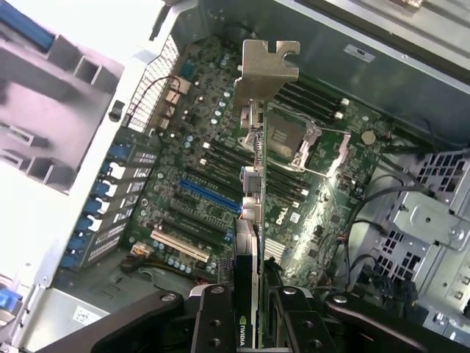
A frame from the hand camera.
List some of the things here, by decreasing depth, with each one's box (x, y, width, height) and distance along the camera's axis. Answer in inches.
1. grey plastic panel: [0, 36, 123, 155]; 16.5 in
2. green motherboard: [122, 38, 274, 250]; 16.0 in

